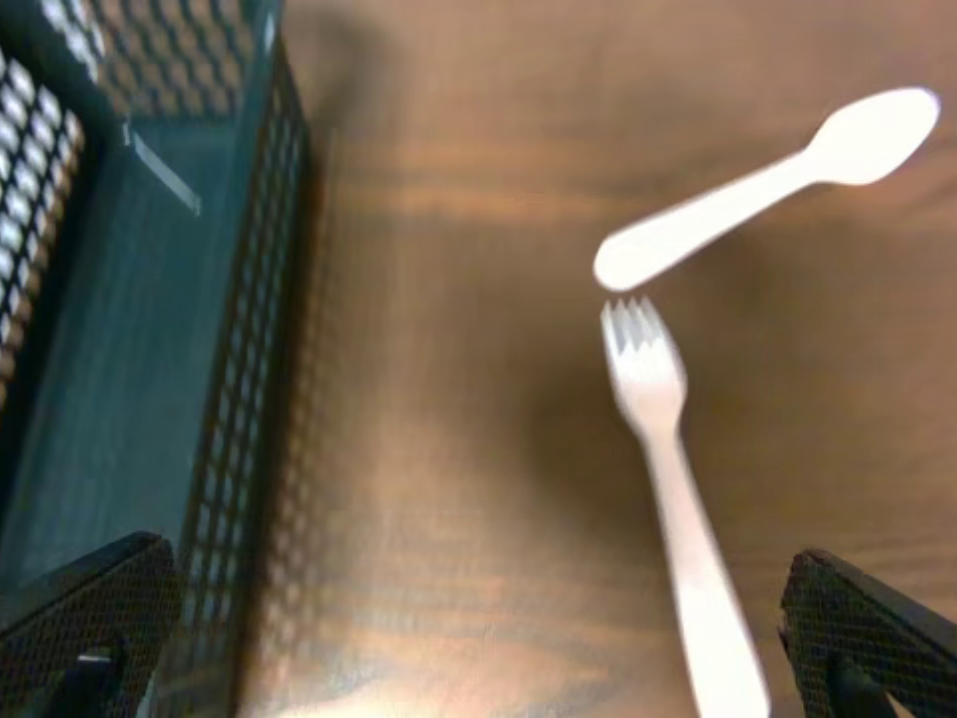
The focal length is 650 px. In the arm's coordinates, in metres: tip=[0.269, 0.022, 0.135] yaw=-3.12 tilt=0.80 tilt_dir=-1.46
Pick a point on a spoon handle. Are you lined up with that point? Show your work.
Spoon handle: at (642, 250)
Going straight down, the gripper lands at: (512, 600)
Offset right in the image ≈ 0.057 m
Offset up in the image ≈ 0.139 m
Image right, in the arm's axes = (cos(yaw), sin(yaw)) = (cos(-3.12), sin(-3.12)) = (-1.000, -0.022)
Image up, in the arm's axes = (-sin(yaw), cos(yaw)) = (0.022, -1.000)
Move = offset right × image right + offset up × image up = 0.057 × (-1.000, -0.022) + 0.139 × (0.022, -1.000) = (-0.054, -0.140) m
New position = tip + move = (0.269, 0.022) + (-0.054, -0.140) = (0.215, -0.118) m
Distance to move = √((-0.054)² + (-0.140)²) = 0.150 m
Lined up (within 0.02 m)? 0.150 ≥ 0.02, so no
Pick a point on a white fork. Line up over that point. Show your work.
White fork: at (646, 367)
Going straight down, the gripper lands at: (512, 600)
Offset right in the image ≈ 0.053 m
Offset up in the image ≈ 0.084 m
Image right, in the arm's axes = (cos(yaw), sin(yaw)) = (cos(-3.12), sin(-3.12)) = (-1.000, -0.022)
Image up, in the arm's axes = (-sin(yaw), cos(yaw)) = (0.022, -1.000)
Move = offset right × image right + offset up × image up = 0.053 × (-1.000, -0.022) + 0.084 × (0.022, -1.000) = (-0.051, -0.085) m
New position = tip + move = (0.269, 0.022) + (-0.051, -0.085) = (0.218, -0.063) m
Distance to move = √((-0.051)² + (-0.085)²) = 0.099 m
Lined up to begin with (within 0.02 m)? 0.099 ≥ 0.02, so no
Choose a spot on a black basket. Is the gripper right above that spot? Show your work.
Black basket: at (70, 246)
Going straight down, the gripper lands at: (512, 600)
Offset right in the image ≈ -0.193 m
Offset up in the image ≈ 0.144 m
Image right, in the arm's axes = (cos(yaw), sin(yaw)) = (cos(-3.12), sin(-3.12)) = (-1.000, -0.022)
Image up, in the arm's axes = (-sin(yaw), cos(yaw)) = (0.022, -1.000)
Move = offset right × image right + offset up × image up = -0.193 × (-1.000, -0.022) + 0.144 × (0.022, -1.000) = (0.196, -0.140) m
New position = tip + move = (0.269, 0.022) + (0.196, -0.140) = (0.465, -0.118) m
Distance to move = √(0.196² + (-0.140)²) = 0.241 m
Lined up (within 0.02 m)? 0.241 ≥ 0.02, so no
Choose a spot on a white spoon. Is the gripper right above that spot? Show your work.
White spoon: at (872, 132)
Going straight down, the gripper lands at: (512, 600)
Offset right in the image ≈ 0.159 m
Offset up in the image ≈ 0.192 m
Image right, in the arm's axes = (cos(yaw), sin(yaw)) = (cos(-3.12), sin(-3.12)) = (-1.000, -0.022)
Image up, in the arm's axes = (-sin(yaw), cos(yaw)) = (0.022, -1.000)
Move = offset right × image right + offset up × image up = 0.159 × (-1.000, -0.022) + 0.192 × (0.022, -1.000) = (-0.155, -0.195) m
New position = tip + move = (0.269, 0.022) + (-0.155, -0.195) = (0.114, -0.173) m
Distance to move = √((-0.155)² + (-0.195)²) = 0.249 m
Lined up (within 0.02 m)? 0.249 ≥ 0.02, so no
